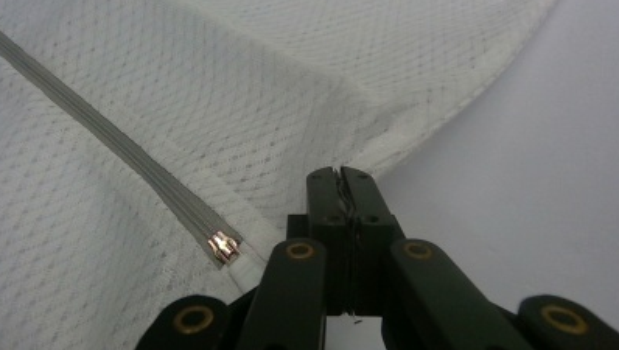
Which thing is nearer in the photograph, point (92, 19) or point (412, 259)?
point (412, 259)

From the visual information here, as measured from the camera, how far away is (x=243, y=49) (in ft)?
0.601

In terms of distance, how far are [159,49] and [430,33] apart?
6.16 inches

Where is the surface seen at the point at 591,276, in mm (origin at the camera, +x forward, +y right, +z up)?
(141, 118, -42)

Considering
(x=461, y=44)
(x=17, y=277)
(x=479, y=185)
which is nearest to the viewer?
(x=17, y=277)

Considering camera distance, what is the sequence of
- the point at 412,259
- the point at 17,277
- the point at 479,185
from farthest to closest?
the point at 479,185, the point at 17,277, the point at 412,259

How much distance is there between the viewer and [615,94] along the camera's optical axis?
0.596 feet

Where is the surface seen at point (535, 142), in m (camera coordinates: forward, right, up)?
(0.168, 0.112, 0.016)

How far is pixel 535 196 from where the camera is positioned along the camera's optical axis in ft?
0.511

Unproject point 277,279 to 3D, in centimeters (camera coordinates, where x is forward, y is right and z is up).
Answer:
(6.2, -0.6, -1.9)

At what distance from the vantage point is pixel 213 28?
18.8 cm

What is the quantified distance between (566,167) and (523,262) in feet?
0.184

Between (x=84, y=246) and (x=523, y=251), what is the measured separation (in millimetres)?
185

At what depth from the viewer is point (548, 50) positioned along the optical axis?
193mm

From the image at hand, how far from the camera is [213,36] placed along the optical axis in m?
0.187

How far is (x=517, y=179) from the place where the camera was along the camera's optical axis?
0.521 ft

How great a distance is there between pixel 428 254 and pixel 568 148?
0.145m

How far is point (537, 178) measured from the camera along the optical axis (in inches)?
6.29

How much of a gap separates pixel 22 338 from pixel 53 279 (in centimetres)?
2.2

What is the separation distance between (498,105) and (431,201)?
6.9 cm

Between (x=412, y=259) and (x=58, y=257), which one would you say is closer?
(x=412, y=259)

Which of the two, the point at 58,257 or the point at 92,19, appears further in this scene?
the point at 92,19

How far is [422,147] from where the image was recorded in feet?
0.540
